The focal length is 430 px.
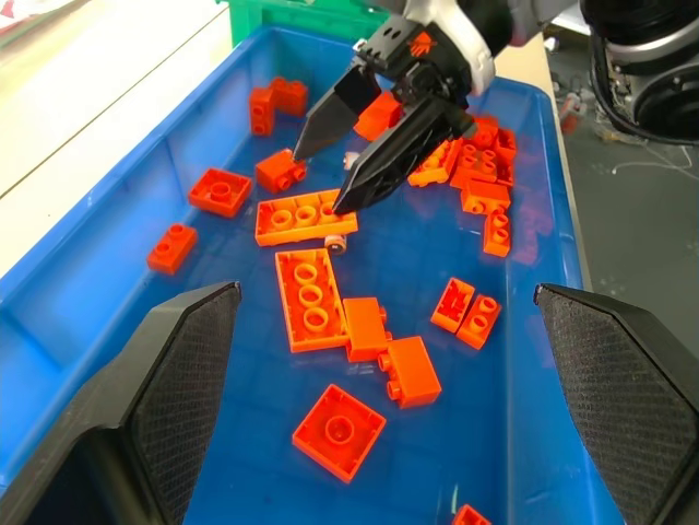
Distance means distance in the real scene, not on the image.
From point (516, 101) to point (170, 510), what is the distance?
0.343 metres

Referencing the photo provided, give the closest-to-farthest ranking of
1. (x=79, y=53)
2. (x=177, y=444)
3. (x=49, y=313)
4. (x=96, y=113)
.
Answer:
(x=177, y=444)
(x=49, y=313)
(x=96, y=113)
(x=79, y=53)

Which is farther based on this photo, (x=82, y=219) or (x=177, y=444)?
(x=82, y=219)

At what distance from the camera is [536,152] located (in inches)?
10.52

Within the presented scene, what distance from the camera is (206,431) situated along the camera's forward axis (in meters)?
0.080

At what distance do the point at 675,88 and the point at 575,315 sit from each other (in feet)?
0.830

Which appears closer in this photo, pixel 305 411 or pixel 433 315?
pixel 305 411

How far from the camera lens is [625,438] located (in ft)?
0.232

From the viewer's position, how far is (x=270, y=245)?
0.854ft

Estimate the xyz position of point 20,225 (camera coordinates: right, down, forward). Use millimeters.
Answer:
(-194, -22, 252)

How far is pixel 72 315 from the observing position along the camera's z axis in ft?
0.617

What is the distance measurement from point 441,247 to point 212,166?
0.159 m

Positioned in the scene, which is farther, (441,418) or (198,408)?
(441,418)

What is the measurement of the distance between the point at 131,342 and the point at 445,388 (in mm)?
176

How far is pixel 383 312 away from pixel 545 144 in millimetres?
140

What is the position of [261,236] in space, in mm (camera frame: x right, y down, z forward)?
(-51, -16, 252)

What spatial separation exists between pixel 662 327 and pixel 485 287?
0.626ft

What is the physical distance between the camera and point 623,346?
7.2 centimetres

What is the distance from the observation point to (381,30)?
24.5cm

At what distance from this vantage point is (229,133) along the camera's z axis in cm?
29.8

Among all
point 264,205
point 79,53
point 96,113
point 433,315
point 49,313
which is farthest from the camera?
point 79,53

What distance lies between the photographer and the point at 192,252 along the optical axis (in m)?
0.250

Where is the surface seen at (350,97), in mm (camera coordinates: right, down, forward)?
(1, -106, 275)
